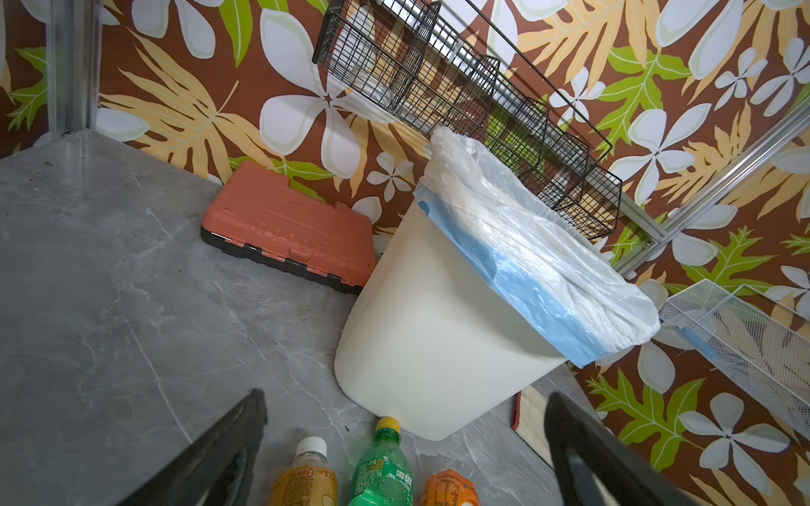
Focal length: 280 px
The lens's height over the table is 33.0 cm.
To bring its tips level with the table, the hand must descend 25.1 cm.
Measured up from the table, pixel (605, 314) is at 28.2 cm.
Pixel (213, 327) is 0.0 cm above the table.
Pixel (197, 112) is 8.7 cm above the table.
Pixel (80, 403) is 0.0 cm above the table.
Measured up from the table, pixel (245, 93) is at 15.3 cm.
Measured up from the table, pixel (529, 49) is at 45.7 cm.
